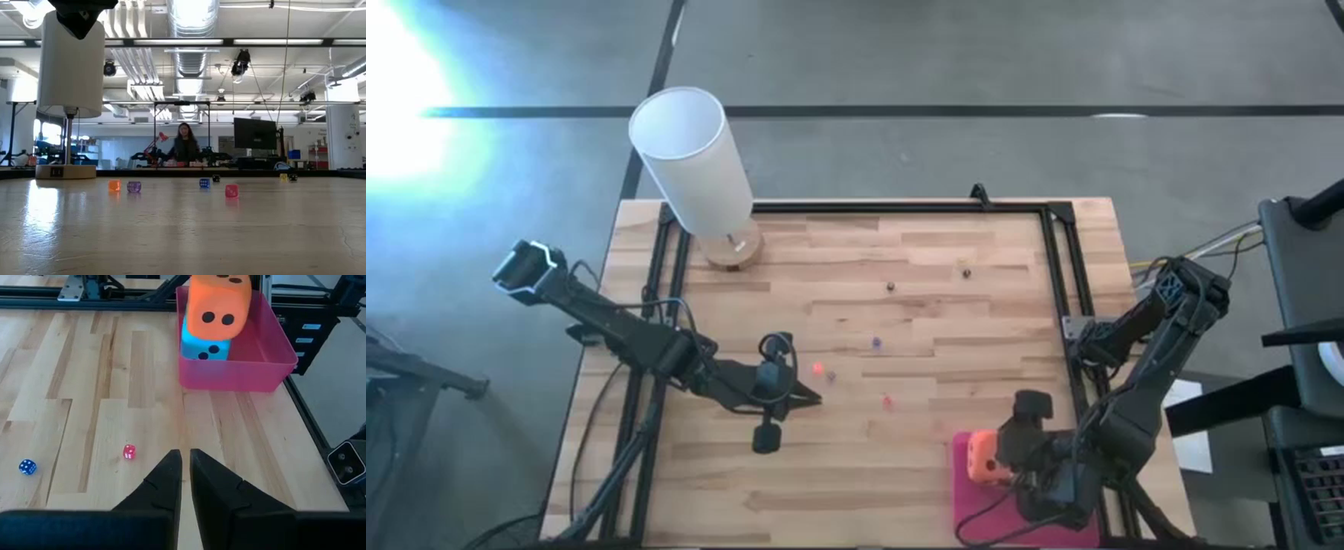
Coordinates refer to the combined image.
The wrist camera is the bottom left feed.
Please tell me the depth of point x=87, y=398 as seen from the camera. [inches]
The camera is 15.1 in from point x=87, y=398.

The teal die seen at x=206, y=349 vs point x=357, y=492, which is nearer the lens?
Point x=357, y=492 is nearer the lens.

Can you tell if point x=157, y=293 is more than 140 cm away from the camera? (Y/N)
N

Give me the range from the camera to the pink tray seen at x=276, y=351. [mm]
Depth: 454 mm.

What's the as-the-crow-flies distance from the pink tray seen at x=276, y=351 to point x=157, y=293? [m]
Roughly 0.304 m.

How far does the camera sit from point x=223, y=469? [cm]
The camera is 8.5 cm from point x=223, y=469.

